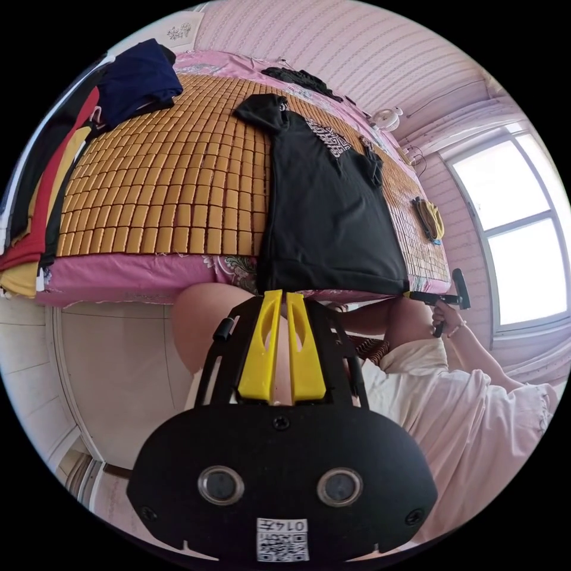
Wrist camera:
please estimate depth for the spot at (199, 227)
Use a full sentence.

The spot at (199, 227) is at a depth of 23.1 cm.

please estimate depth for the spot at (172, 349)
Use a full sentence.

The spot at (172, 349) is at a depth of 61.7 cm.

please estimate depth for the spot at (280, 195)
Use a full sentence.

The spot at (280, 195) is at a depth of 30.5 cm.

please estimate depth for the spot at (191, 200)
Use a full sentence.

The spot at (191, 200) is at a depth of 22.7 cm.

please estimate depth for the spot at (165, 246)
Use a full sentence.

The spot at (165, 246) is at a depth of 20.5 cm.

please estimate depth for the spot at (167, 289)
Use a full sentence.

The spot at (167, 289) is at a depth of 23.7 cm.

